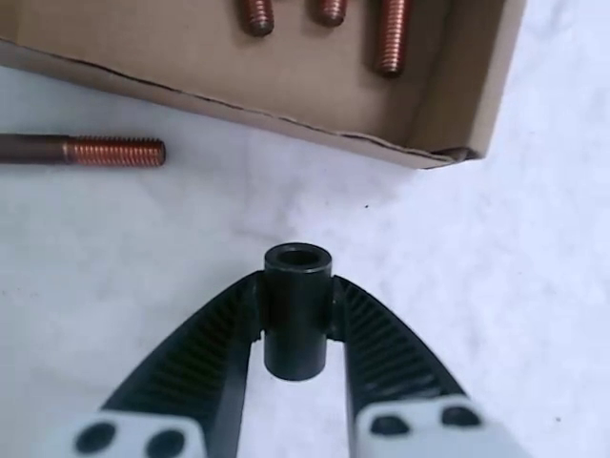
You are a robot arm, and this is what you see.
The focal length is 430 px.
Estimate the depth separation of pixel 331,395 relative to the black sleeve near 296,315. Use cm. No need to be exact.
3 centimeters
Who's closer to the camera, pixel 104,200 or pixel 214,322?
pixel 214,322
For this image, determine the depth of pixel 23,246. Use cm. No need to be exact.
15 centimeters
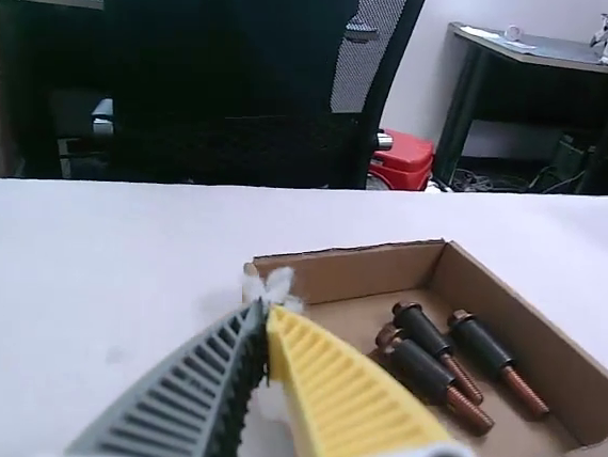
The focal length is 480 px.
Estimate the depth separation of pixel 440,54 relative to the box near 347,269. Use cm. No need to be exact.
148 centimeters
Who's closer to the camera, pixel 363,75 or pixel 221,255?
pixel 221,255
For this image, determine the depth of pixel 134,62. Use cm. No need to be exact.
64 centimeters
